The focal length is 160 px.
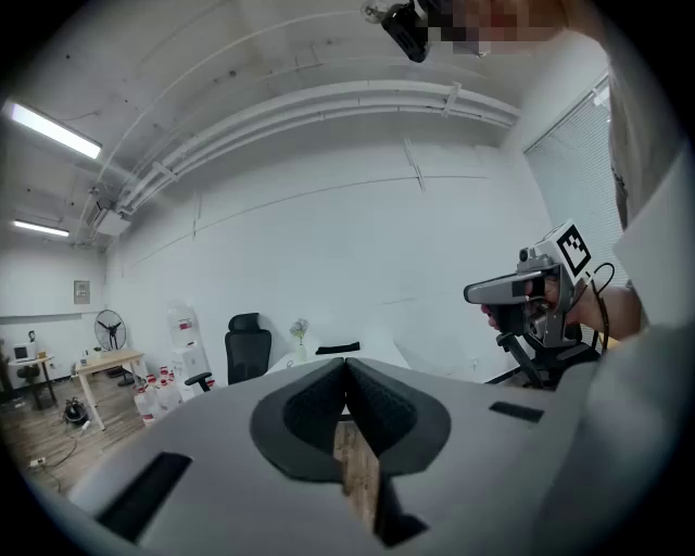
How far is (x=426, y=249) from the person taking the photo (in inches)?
51.59

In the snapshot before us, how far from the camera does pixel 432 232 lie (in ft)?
4.307

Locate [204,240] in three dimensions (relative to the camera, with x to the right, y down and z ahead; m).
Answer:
(-1.568, -0.423, 1.471)

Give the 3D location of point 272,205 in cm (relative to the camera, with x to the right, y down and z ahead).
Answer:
(-70.8, -70.1, 142.6)

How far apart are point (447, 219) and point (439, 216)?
0.296ft

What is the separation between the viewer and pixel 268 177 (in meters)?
1.448

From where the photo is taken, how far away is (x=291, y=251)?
1.390 m

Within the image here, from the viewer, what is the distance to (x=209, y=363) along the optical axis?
1410 mm

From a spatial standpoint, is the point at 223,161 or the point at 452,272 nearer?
the point at 452,272

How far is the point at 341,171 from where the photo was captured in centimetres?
139.6

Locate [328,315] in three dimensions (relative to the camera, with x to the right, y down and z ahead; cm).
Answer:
(-14.3, 31.0, 134.3)

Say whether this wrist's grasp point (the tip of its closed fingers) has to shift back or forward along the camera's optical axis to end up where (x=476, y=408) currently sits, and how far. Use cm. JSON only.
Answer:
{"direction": "back", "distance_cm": 6.7}

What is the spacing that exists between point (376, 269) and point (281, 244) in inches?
33.82

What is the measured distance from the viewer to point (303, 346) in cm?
112.4

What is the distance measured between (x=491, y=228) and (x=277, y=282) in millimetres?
2118

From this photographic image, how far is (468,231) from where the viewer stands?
4.230ft

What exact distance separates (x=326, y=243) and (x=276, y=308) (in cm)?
72.4

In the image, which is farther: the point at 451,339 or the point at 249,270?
the point at 249,270

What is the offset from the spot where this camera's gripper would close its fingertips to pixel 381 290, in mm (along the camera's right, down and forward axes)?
(288, 46, 1212)

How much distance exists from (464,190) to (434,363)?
66.12 inches

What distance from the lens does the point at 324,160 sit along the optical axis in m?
1.416

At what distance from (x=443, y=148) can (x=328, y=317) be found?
212.5 centimetres

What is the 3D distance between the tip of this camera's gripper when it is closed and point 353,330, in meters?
1.273

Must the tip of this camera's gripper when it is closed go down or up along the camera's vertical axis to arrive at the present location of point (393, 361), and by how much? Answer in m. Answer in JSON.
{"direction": "down", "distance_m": 0.462}

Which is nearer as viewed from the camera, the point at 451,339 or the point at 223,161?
the point at 451,339
